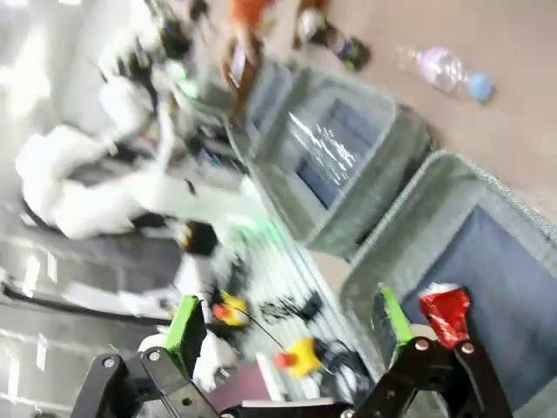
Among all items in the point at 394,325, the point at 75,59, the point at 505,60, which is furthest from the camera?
the point at 75,59

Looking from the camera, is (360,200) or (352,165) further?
(352,165)

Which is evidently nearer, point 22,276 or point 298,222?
point 298,222

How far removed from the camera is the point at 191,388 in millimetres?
80

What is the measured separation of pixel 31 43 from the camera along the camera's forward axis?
2367 mm

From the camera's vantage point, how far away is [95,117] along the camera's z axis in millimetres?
4411

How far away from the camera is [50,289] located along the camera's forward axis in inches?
112.57

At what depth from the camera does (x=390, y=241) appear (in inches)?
13.90

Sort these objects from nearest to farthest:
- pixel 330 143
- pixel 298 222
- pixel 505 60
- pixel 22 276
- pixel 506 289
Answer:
pixel 506 289 → pixel 505 60 → pixel 298 222 → pixel 330 143 → pixel 22 276

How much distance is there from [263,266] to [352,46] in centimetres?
66.0

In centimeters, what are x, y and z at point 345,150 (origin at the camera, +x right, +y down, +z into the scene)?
(11.1, -10.9, 51.7)

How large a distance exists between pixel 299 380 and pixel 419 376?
0.698 metres

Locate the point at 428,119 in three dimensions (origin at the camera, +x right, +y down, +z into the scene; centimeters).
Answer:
(20.8, -13.3, 39.3)

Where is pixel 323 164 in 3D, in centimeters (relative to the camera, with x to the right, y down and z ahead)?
(7.9, -9.1, 55.7)

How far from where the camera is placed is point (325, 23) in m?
0.461

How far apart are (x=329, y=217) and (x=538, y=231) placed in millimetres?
236

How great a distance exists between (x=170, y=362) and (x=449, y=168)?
1.018ft

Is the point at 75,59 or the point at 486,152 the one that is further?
the point at 75,59

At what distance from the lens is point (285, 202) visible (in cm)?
51.9

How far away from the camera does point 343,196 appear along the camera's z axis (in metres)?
0.359

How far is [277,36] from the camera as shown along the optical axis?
861 millimetres

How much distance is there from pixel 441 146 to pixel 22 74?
4044 millimetres

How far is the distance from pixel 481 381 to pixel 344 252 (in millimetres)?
353
